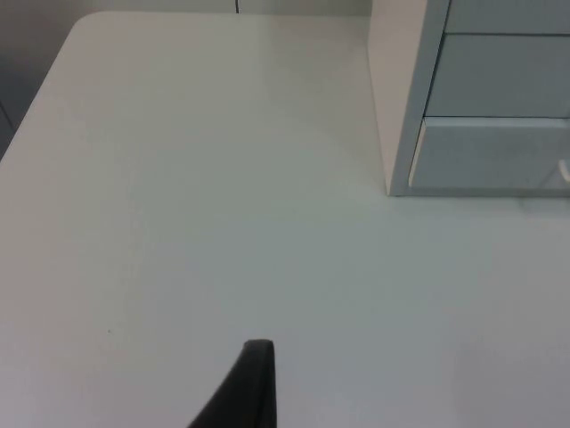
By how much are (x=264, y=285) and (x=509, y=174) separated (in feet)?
0.798

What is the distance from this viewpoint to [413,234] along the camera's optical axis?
19.46 inches

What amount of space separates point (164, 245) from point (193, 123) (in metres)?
0.169

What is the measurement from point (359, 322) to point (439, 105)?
18.5cm

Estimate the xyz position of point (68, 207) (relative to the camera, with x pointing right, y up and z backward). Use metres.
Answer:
(-0.207, 0.016, -0.517)

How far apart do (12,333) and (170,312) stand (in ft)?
0.396

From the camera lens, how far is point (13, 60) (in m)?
0.797

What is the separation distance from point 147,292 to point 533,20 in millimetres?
356

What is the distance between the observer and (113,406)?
0.392 m

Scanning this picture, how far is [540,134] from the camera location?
0.458 m

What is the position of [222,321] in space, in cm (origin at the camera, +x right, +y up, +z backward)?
(-5.3, -7.8, -43.7)

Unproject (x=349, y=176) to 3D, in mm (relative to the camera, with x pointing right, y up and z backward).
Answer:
(61, 47, -542)

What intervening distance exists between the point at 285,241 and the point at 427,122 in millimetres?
159

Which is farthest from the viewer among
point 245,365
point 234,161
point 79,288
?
point 234,161

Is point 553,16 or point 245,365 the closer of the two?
point 245,365

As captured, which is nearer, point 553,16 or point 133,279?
point 553,16

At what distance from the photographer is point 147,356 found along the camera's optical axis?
417mm

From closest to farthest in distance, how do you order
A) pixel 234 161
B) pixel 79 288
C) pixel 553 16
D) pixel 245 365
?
1. pixel 245 365
2. pixel 553 16
3. pixel 79 288
4. pixel 234 161

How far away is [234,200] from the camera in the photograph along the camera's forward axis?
522mm

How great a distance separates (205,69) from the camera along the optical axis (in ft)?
2.164

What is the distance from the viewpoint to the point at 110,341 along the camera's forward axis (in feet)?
1.395

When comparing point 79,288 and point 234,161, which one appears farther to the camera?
point 234,161

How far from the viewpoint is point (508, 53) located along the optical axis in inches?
15.85
